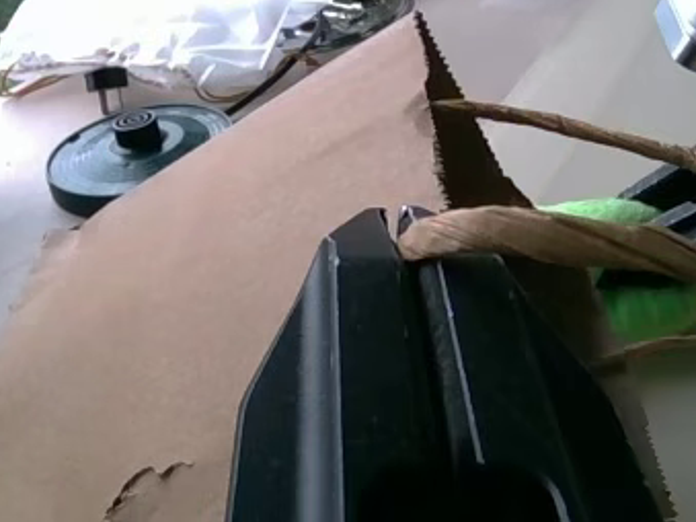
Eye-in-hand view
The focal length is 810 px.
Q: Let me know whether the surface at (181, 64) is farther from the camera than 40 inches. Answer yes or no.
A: No
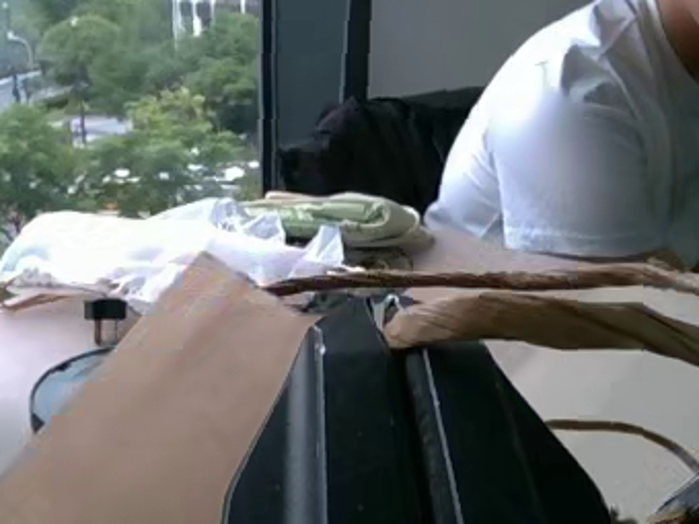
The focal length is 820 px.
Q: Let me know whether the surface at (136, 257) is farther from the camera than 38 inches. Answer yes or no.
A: No
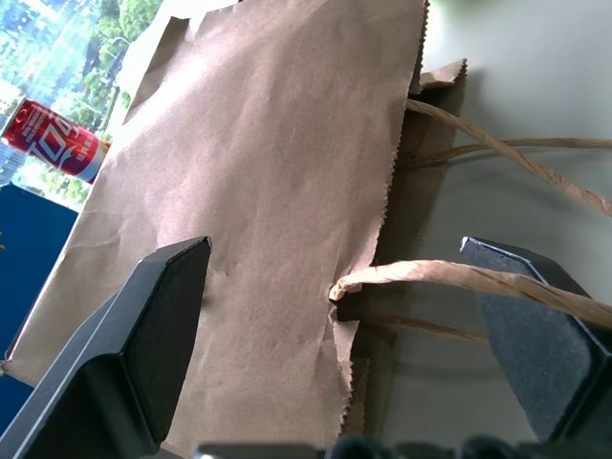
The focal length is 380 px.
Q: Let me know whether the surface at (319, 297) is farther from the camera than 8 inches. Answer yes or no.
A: No
